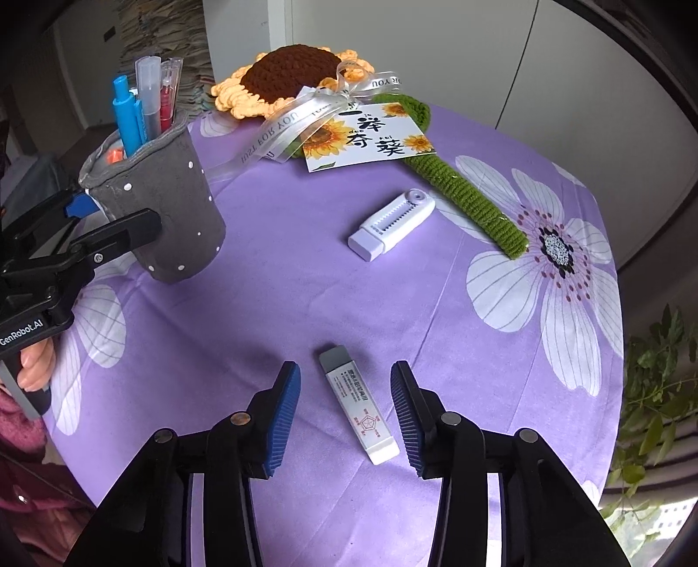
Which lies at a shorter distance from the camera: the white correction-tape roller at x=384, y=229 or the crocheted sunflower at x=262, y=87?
The white correction-tape roller.
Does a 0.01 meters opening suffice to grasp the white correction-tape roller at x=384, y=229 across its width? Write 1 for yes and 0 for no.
0
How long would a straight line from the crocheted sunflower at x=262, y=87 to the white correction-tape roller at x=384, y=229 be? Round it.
It's about 23 centimeters.
